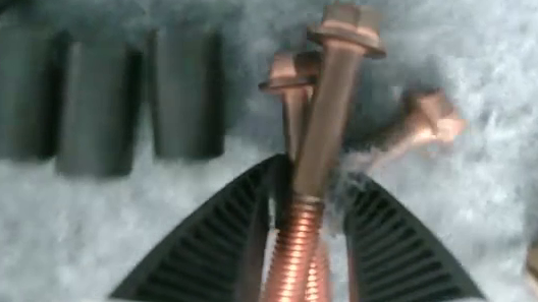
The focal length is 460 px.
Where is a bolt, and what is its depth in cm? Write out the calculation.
Position in the image: (346, 35)
Opposite edges: (304, 290), (352, 5)
Apparent span = √((352 − 304)² + (290 − 5)²) = 289 px
Physical span ≈ 7.0 cm
Distance = focal length × physical span ÷ apparent span = 460 × 7.0 ÷ 289 = 11.1 cm
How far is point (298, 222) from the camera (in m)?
0.109
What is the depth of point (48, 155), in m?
0.114
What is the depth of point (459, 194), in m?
0.139
